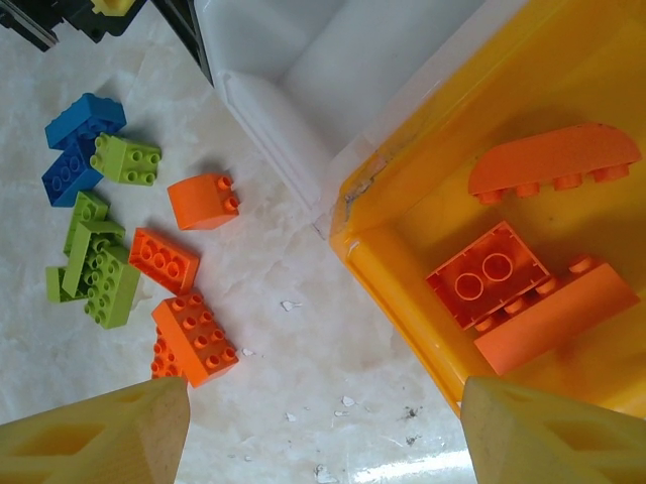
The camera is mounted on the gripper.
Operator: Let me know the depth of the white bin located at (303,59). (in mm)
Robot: about 251 mm
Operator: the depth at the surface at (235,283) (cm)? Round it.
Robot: about 29 cm
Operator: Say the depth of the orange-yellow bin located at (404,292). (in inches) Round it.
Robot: about 7 in
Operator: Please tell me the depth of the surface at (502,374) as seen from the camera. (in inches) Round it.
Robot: about 7 in
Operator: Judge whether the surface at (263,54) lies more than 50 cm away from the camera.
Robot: no
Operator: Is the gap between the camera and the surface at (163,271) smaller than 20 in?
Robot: yes
